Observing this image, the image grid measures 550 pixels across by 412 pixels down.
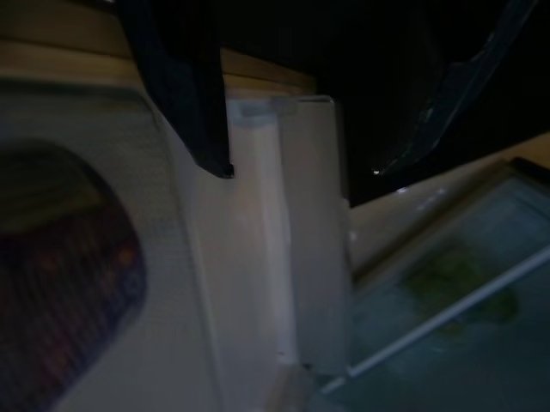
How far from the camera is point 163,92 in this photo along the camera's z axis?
0.074 m

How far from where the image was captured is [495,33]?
6.2 cm

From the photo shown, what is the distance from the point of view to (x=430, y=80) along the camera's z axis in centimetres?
7.2

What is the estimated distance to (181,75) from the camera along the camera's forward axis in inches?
2.76

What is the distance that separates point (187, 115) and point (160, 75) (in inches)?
0.44

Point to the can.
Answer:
[60,293]

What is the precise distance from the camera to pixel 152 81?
2.83 inches

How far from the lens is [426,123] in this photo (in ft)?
0.257

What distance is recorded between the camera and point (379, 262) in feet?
2.716

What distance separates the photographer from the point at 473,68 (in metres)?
0.066

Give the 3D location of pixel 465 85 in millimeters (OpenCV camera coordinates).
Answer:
(39, -27, 69)

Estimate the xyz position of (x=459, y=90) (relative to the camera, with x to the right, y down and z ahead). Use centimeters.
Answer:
(3.8, -2.6, 7.0)
